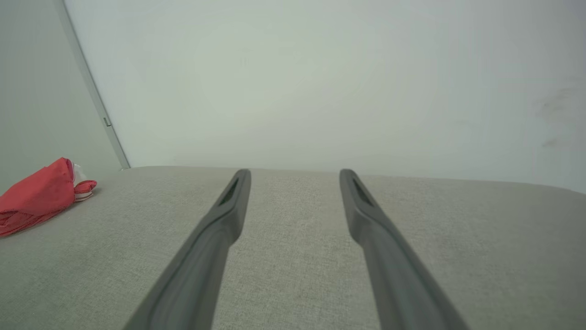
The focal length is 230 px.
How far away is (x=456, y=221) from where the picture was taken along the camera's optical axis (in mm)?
304

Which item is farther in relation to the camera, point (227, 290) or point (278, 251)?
point (278, 251)

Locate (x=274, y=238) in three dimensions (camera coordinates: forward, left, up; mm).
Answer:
(301, 24, -103)

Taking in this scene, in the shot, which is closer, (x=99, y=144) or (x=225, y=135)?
(x=225, y=135)

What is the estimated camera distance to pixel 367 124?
0.599 metres

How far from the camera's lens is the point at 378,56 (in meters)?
0.529

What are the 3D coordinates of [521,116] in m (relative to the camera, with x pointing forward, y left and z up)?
(0.486, -0.527, 0.105)

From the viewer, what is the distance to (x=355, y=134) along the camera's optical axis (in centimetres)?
61.9

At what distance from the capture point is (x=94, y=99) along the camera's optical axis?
2.727 ft

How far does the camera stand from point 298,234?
0.303 m

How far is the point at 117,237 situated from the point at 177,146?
0.554 metres

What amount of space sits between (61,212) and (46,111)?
51.3 centimetres

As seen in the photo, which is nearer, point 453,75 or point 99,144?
point 453,75

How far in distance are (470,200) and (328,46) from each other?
0.452m

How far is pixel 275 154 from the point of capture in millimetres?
718

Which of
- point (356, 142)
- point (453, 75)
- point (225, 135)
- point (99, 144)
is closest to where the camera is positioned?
point (453, 75)

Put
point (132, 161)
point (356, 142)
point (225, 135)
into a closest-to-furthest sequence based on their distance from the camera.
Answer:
point (356, 142)
point (225, 135)
point (132, 161)

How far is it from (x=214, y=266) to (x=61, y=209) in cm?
57.4

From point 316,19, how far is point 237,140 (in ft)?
1.371

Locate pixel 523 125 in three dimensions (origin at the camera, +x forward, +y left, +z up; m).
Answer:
(0.491, -0.538, 0.085)

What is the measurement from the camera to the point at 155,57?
70.9 cm

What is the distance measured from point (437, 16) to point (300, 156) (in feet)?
1.557

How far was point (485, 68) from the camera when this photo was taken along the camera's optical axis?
473 mm
